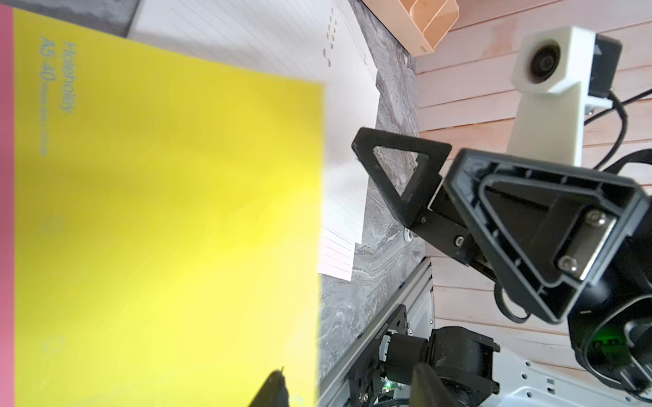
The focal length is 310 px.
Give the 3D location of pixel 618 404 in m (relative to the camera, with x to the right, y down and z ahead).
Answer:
(0.335, 0.215, 0.321)

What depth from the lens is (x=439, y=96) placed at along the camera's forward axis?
0.66 m

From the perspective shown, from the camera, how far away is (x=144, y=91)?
0.17 metres

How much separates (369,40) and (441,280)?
1.693 ft

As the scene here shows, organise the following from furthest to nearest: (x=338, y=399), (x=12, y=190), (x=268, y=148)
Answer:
(x=338, y=399) > (x=268, y=148) > (x=12, y=190)

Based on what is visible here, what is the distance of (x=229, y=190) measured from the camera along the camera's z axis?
205 millimetres

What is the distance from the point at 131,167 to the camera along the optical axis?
164 millimetres

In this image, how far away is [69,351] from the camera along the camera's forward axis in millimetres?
149

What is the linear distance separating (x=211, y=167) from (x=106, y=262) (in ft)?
0.23

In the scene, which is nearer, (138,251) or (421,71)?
(138,251)

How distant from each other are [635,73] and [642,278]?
1.714 feet

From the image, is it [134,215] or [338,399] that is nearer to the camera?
[134,215]

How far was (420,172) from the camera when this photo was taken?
0.22 metres

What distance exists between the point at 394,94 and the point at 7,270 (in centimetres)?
50.2

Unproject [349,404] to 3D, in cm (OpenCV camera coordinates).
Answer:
(2.9, 22.9, 36.9)

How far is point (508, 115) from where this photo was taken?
590mm

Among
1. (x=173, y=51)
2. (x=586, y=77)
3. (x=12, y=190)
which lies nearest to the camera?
(x=12, y=190)

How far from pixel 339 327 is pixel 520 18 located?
623 millimetres

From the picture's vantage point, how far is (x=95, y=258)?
15.5 centimetres

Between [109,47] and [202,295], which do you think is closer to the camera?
[109,47]

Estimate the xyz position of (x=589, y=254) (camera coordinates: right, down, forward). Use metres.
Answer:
(0.110, 0.020, 0.119)

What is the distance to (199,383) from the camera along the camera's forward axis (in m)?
0.20

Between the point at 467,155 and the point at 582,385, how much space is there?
1.333 ft
